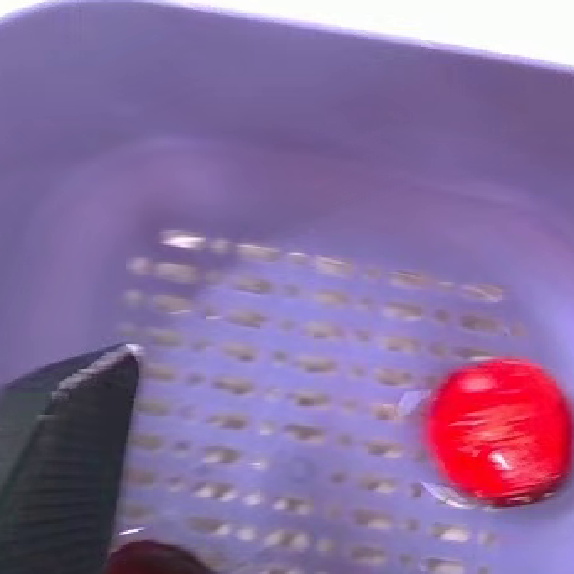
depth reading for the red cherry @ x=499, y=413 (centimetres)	14.1
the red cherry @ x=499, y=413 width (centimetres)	3.1
